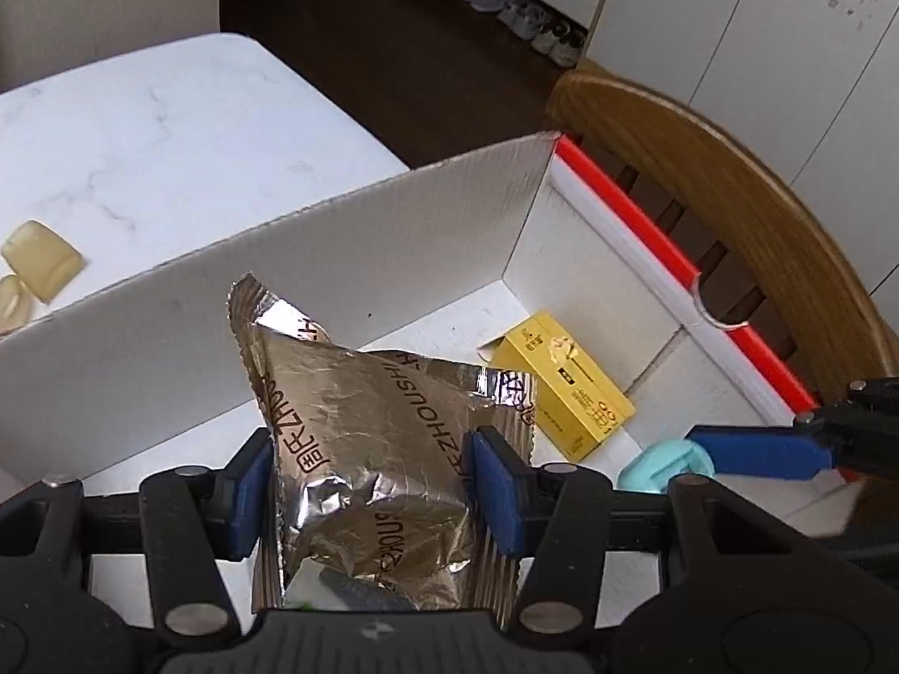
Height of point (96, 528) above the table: 17.0 centimetres.
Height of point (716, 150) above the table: 2.4 centimetres.
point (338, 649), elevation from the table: 20.3 centimetres.
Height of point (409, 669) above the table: 20.5 centimetres.
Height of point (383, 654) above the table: 20.4 centimetres.
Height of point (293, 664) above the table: 20.3 centimetres.
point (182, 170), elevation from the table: 0.0 centimetres.
